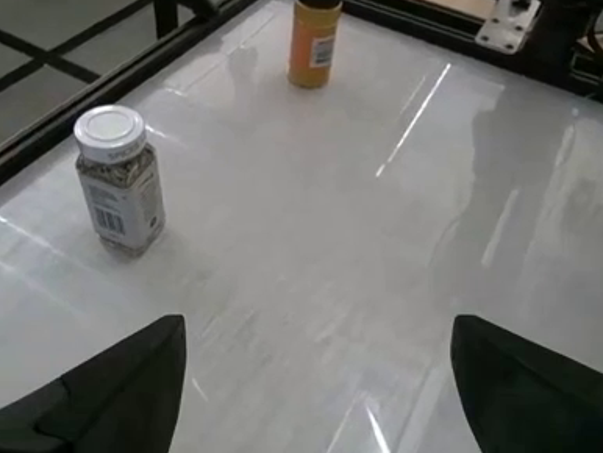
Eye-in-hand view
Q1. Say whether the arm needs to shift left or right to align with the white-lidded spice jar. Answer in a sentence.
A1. Relative to the gripper, the white-lidded spice jar is on the left.

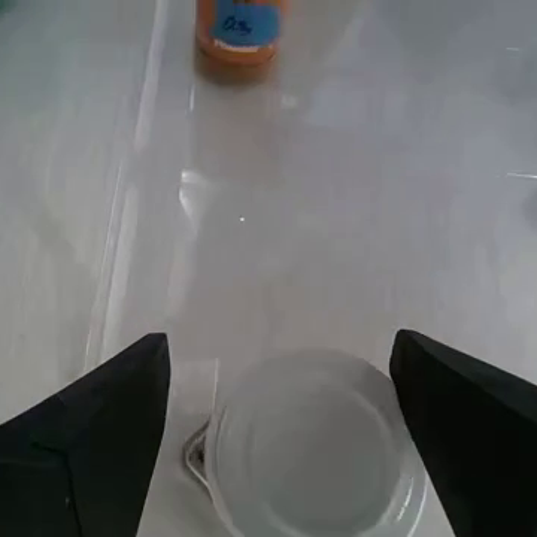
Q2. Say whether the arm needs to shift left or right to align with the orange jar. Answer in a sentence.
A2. Relative to the gripper, the orange jar is on the left.

